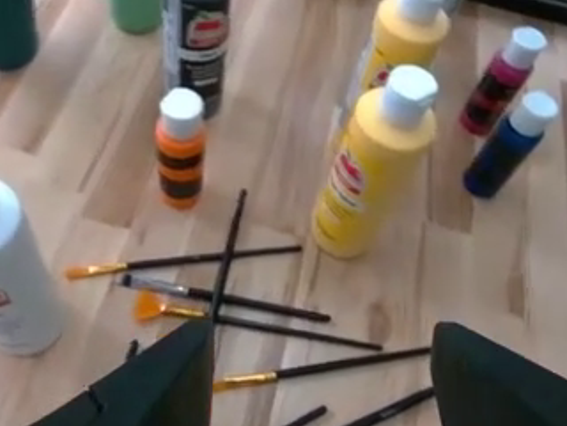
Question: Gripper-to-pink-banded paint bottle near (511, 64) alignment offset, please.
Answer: Right by 182 mm, then up by 44 mm.

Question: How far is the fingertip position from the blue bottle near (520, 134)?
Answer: Roughly 383 mm.

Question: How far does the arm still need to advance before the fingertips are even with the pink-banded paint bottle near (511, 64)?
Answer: Roughly 394 mm.

